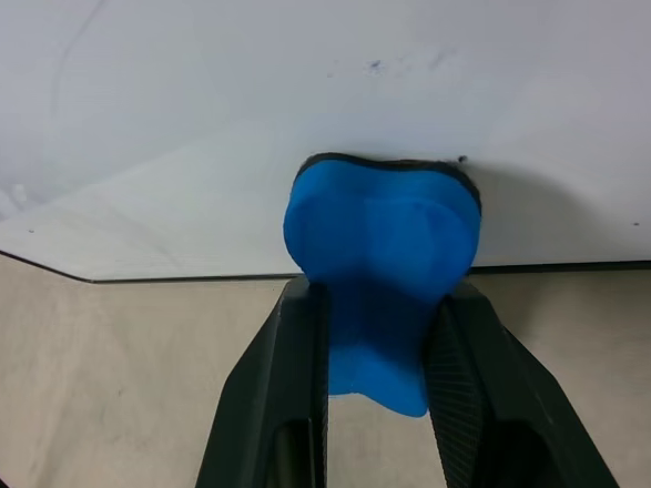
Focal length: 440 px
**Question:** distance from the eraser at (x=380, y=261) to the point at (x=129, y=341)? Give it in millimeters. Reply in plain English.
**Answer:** Going straight from the eraser at (x=380, y=261) to the point at (x=129, y=341) covers 163 millimeters.

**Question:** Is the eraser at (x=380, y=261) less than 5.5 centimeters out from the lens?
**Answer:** No

